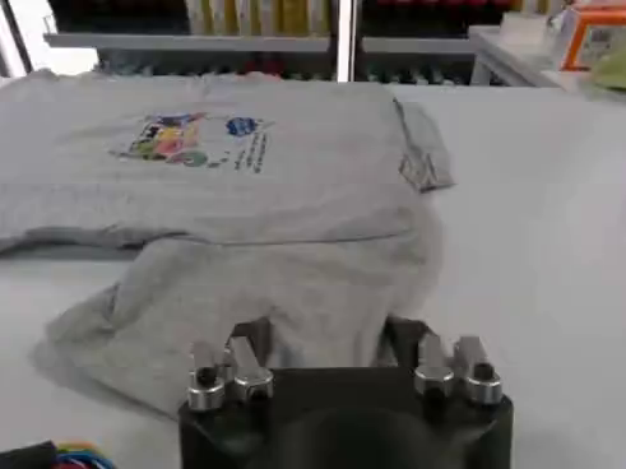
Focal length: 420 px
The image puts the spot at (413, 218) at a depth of 32.8 centimetres.
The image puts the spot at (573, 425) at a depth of 19.0 centimetres.
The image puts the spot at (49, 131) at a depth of 47.6 centimetres.
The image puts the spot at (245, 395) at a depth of 13.7 centimetres.
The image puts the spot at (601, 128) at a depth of 50.5 centimetres.
